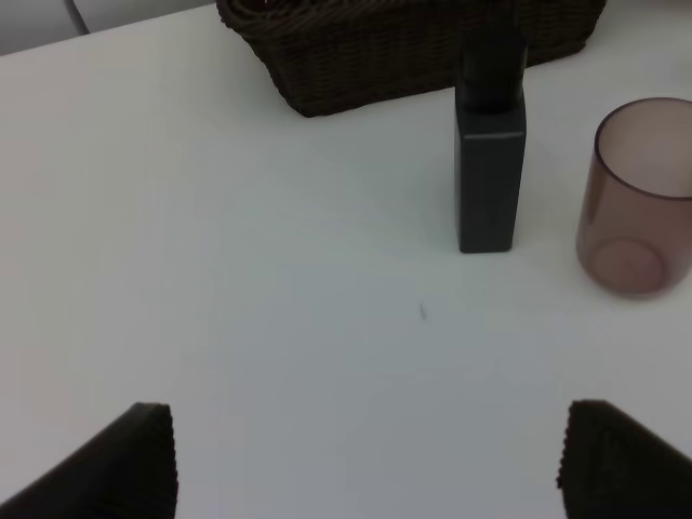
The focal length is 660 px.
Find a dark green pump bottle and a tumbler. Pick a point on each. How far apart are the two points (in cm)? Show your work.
Dark green pump bottle: pixel (492, 162), depth ~ 35.6 cm
Tumbler: pixel (637, 199), depth ~ 31.6 cm
Gap in the image plane ~ 6.4 cm
Depth gap = 35.6 - 31.6 = 4.0 cm
Straight-line distance = sqrt(gap in the image plane**2 + depth gap**2) = sqrt(6.4**2 + 4.0**2) = 7.5 cm
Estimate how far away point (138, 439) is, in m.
0.097
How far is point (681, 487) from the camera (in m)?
0.085
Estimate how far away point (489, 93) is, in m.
0.341
